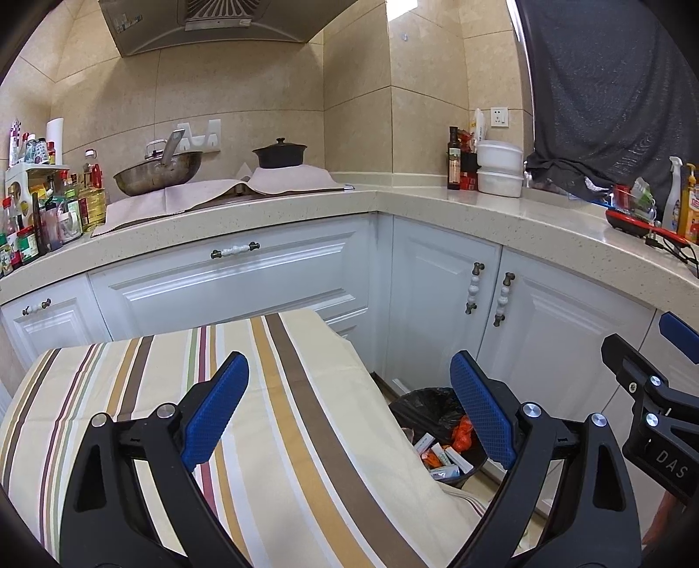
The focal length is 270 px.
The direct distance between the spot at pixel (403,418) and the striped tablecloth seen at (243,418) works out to 41.4 cm.
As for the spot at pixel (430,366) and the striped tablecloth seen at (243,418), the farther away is the spot at pixel (430,366).
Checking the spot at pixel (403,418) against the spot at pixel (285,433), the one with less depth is the spot at pixel (285,433).
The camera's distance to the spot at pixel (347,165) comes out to 105.7 cm.
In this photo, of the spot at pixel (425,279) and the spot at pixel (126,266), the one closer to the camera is the spot at pixel (126,266).
